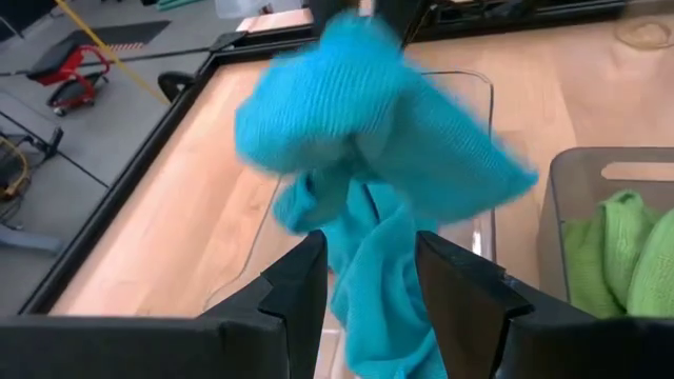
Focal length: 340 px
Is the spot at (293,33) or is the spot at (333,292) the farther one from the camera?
spot at (293,33)
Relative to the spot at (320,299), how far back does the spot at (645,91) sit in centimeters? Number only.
28.1
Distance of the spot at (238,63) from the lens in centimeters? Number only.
62.9
